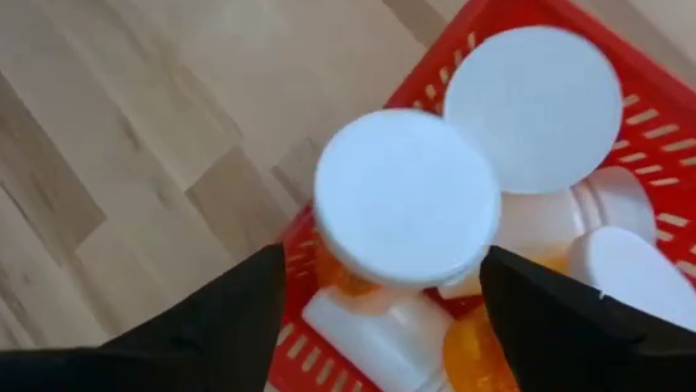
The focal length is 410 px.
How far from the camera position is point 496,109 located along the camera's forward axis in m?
0.10

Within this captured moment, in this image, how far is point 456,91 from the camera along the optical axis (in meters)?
0.11

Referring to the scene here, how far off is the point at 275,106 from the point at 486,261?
12.9 centimetres

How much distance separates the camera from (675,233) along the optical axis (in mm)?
131

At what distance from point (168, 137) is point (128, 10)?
2.70 inches

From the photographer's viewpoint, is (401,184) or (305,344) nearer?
(401,184)

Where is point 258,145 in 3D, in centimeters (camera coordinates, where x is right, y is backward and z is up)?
(-4.3, -19.6, 2.5)

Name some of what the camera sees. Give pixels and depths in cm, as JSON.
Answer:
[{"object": "white cap", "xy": [403, 200], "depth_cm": 9.2}]

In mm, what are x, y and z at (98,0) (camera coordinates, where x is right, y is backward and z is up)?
(-130, -209, 102)

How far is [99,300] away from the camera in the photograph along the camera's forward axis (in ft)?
0.73

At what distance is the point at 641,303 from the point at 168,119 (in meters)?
0.20

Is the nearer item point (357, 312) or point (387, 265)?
point (387, 265)

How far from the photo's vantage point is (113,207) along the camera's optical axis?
21.6 centimetres

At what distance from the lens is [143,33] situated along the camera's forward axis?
0.671 feet

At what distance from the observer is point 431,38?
17.5 cm

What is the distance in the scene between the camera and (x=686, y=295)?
0.351 ft

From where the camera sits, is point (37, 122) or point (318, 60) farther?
point (37, 122)

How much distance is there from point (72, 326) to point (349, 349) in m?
0.17
